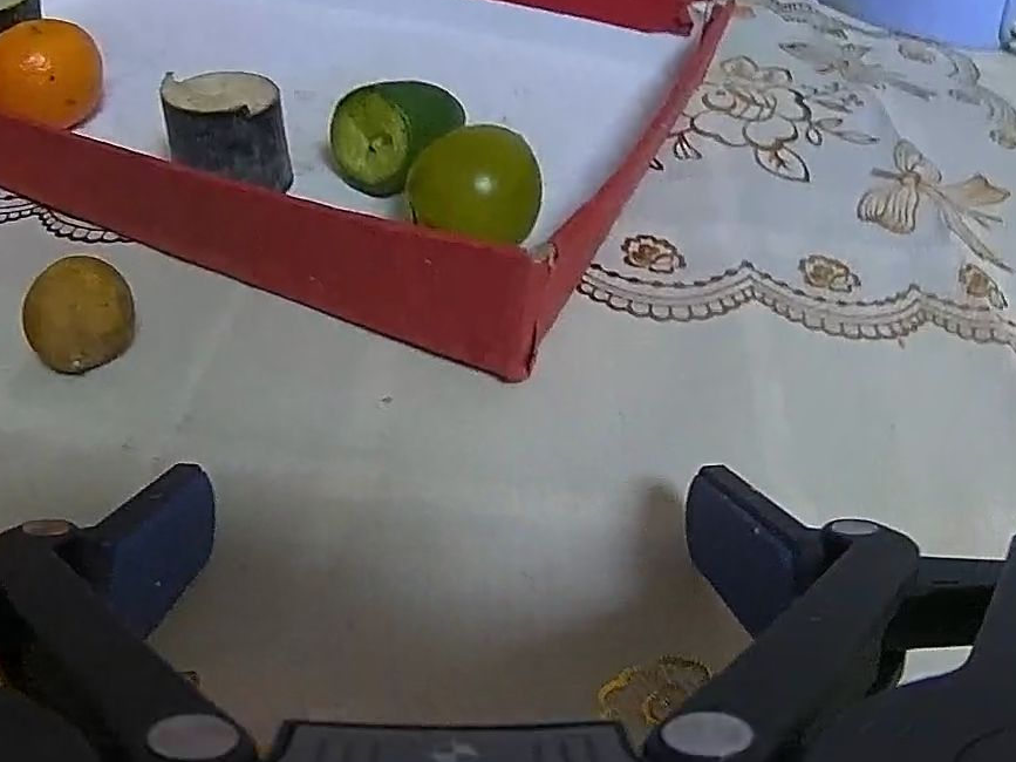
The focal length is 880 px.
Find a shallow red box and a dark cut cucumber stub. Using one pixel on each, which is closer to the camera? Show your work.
Shallow red box: pixel (586, 62), depth ≈ 33.4 cm
Dark cut cucumber stub: pixel (384, 126), depth ≈ 24.4 cm
Comparison: 24.4 < 33.4
Answer: dark cut cucumber stub
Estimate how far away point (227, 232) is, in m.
0.208
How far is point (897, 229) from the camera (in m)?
0.255
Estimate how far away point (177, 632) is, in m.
0.138
